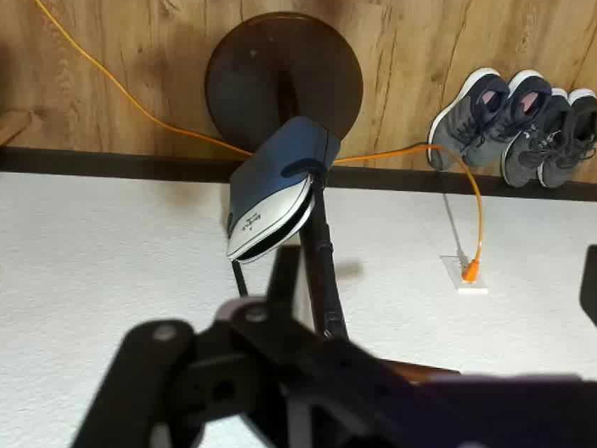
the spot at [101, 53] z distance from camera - 124 centimeters
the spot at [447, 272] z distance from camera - 113 centimeters
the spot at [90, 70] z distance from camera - 126 centimeters
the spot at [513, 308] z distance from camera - 105 centimeters
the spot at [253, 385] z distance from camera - 12 centimeters
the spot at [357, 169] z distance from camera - 146 centimeters
